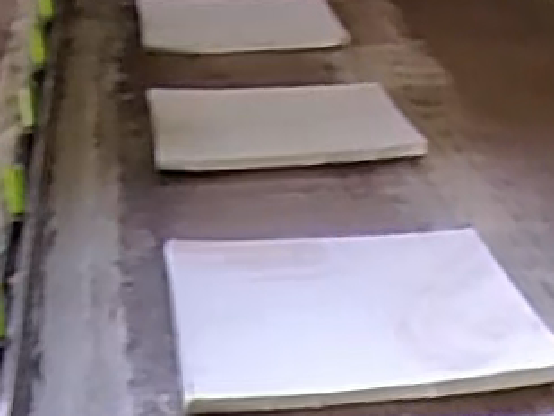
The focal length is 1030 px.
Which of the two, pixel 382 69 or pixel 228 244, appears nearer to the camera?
pixel 228 244

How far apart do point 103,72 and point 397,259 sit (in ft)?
1.81

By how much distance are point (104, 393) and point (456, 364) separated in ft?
0.81

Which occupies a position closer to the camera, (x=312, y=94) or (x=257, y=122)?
(x=257, y=122)

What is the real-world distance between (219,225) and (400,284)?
0.18m

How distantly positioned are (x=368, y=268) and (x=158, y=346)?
0.19 m

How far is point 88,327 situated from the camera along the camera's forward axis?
791mm

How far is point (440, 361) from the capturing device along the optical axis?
725mm

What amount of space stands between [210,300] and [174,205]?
174 mm

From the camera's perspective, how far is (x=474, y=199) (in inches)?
38.51

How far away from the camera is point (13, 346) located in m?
0.69

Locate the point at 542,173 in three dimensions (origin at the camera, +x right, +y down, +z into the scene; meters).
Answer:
(0.265, -0.035, 1.025)

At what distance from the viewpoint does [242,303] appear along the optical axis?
797mm

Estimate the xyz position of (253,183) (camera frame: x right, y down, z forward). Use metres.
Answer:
(-0.022, -0.023, 0.987)

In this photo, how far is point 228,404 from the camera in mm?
672

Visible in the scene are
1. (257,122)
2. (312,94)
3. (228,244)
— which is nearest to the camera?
(228,244)

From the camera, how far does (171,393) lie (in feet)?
2.31

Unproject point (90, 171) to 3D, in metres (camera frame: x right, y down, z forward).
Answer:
(-0.187, -0.036, 1.044)

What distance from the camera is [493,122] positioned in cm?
116.9

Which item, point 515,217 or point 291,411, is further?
point 515,217

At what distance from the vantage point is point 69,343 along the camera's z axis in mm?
779

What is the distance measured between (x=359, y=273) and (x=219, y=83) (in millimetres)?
461

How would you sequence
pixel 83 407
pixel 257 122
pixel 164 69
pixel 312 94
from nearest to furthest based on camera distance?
pixel 83 407, pixel 257 122, pixel 312 94, pixel 164 69
